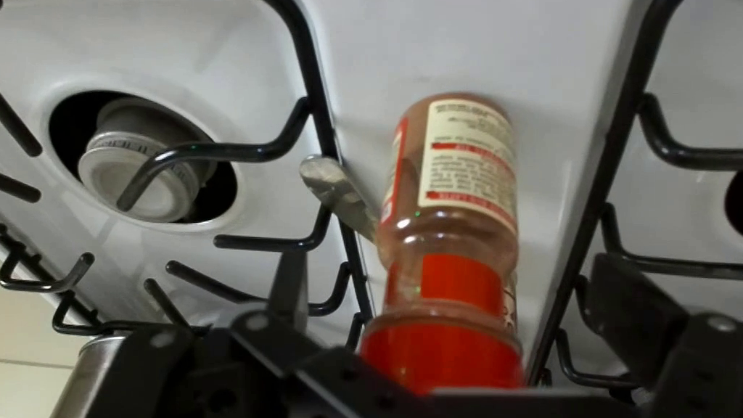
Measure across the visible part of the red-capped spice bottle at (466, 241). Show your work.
Real size ≈ 4.2 cm
Opposite edges: (376, 245), (517, 240)
Size in the image = √((517 − 376)² + (245 − 240)²) = 141 px
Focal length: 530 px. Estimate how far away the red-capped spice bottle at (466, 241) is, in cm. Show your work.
Depth = focal length × real size / size in the image = 530 × 4.2 / 141 = 15.8 cm
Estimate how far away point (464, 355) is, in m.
0.126
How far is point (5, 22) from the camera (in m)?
0.220
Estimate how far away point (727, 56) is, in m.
0.173
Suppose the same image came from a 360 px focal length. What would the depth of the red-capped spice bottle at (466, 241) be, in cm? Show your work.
Depth = focal length × real size / size in the image = 360 × 4.2 / 141 = 10.7 cm
